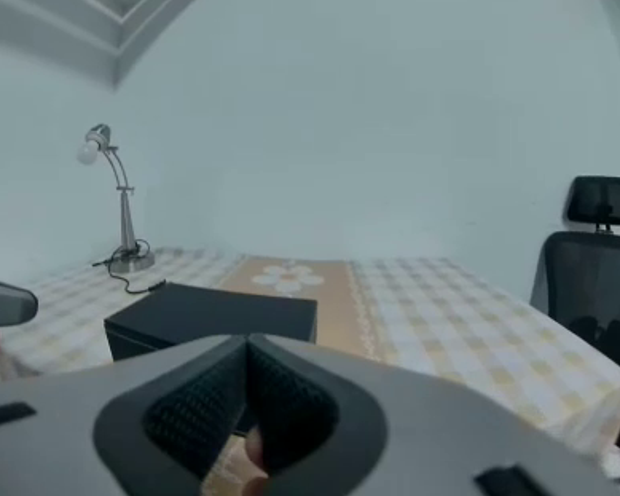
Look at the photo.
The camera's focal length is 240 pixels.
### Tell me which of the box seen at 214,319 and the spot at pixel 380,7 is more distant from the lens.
The spot at pixel 380,7.

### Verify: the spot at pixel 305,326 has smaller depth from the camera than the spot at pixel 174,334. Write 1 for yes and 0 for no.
0

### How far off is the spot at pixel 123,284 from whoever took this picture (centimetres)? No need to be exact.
The camera is 48 centimeters from the spot at pixel 123,284.

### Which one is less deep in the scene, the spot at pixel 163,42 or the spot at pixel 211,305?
The spot at pixel 211,305, it seems.

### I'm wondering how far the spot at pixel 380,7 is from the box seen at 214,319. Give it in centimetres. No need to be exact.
~99 centimeters

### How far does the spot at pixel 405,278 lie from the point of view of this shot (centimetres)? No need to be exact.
Around 61 centimeters.

